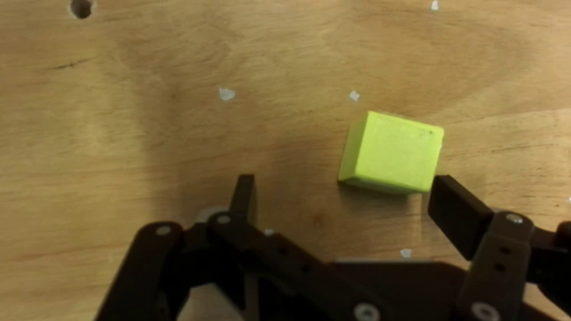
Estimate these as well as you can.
* **less depth (point [345, 220] vs the block at [397, 154]):** The block at [397, 154].
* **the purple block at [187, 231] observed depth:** Not visible.
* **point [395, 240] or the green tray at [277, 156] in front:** Not in the image.
